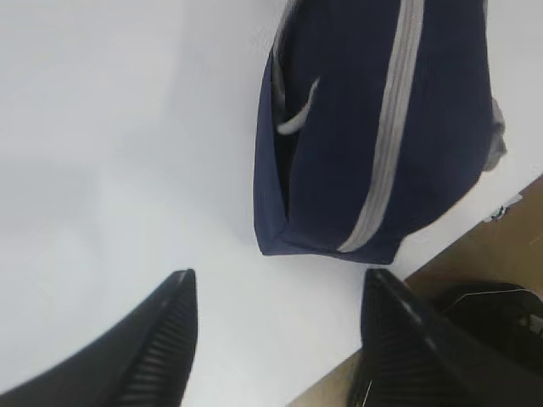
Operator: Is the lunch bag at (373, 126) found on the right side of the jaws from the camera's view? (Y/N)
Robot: Y
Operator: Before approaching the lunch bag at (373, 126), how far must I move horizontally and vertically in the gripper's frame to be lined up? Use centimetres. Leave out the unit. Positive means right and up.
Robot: [5.9, 2.0]
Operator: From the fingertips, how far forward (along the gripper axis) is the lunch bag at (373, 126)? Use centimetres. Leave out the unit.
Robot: 15.3
